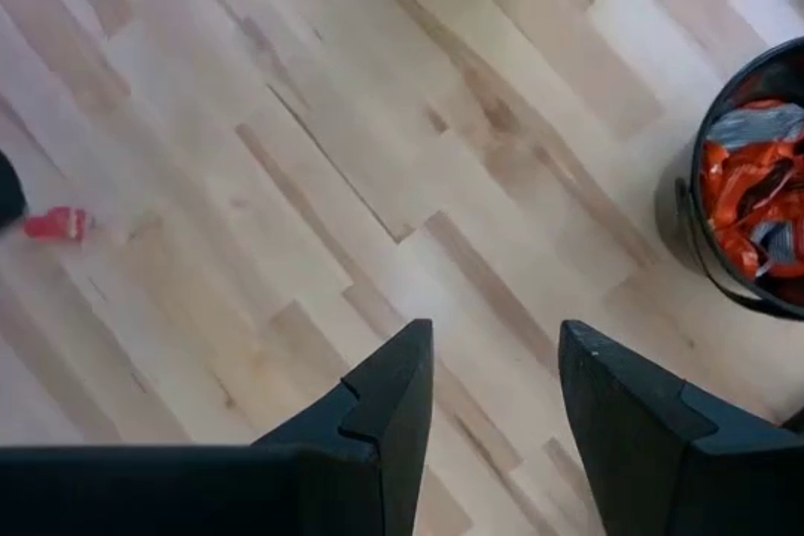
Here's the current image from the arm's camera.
Tell me how far into the scene the black cup at (801, 170) sits, measured from the camera.
Options: 12 inches | 7 inches | 20 inches | 4 inches
Answer: 12 inches
For alignment with the black cup at (801, 170), would you move the gripper left or right?
Options: left | right
Answer: right
